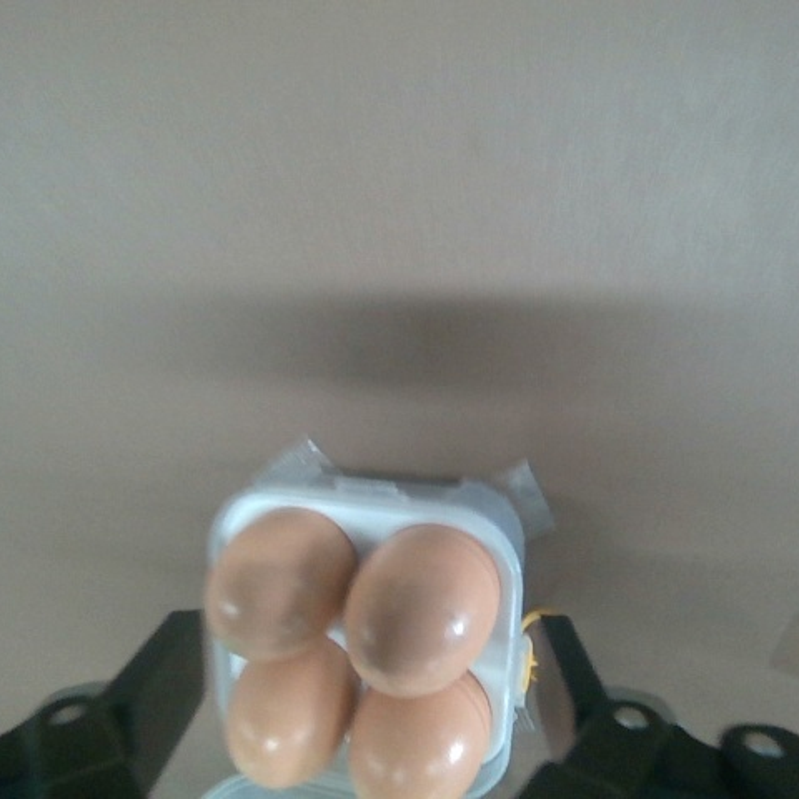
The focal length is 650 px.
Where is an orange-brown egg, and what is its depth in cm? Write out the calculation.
Location: (420, 748)
Edges: (352, 735), (488, 735)
Apparent span = 488 - 352 = 136 px
Actual span ≈ 4.1 cm
Depth = focal length · actual span / apparent span = 650 · 4.1 / 136 = 19.6 cm
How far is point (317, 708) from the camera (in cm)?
19.4
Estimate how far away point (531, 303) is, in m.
0.207
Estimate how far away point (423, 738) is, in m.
0.186
